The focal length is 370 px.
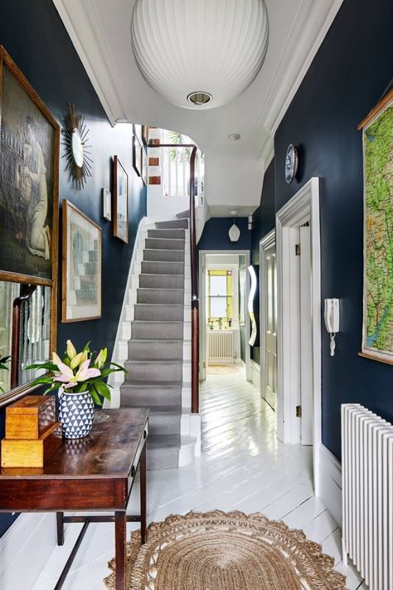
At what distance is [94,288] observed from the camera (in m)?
2.78

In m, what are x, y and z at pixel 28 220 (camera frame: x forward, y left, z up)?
(1.66, 0.75, 0.33)

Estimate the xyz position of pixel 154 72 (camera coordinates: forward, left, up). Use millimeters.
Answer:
(1763, 199, 1054)

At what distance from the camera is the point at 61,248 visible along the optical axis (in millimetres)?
2125

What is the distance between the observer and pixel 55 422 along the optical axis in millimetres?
1500

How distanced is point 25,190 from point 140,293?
288 centimetres

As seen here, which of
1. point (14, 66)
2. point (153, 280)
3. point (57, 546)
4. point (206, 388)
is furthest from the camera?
point (206, 388)

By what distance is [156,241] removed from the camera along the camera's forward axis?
5219 mm

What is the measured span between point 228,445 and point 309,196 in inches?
88.5

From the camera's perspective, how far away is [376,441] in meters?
1.42

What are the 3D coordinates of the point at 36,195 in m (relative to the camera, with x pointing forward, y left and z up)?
(1.73, 0.75, 0.46)

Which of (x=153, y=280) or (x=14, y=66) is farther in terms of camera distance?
(x=153, y=280)

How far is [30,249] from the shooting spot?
1.67m

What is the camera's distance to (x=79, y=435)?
158 centimetres

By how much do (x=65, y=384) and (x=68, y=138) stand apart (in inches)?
58.9

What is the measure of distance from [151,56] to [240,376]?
18.7 feet

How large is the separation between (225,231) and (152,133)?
7.14ft

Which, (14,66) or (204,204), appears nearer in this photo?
(14,66)

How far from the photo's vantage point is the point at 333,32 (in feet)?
7.30

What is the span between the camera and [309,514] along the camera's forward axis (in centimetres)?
225

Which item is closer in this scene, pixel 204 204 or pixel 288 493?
pixel 288 493

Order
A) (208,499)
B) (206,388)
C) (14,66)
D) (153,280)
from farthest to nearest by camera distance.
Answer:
(206,388) > (153,280) > (208,499) > (14,66)

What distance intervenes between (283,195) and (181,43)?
6.69ft
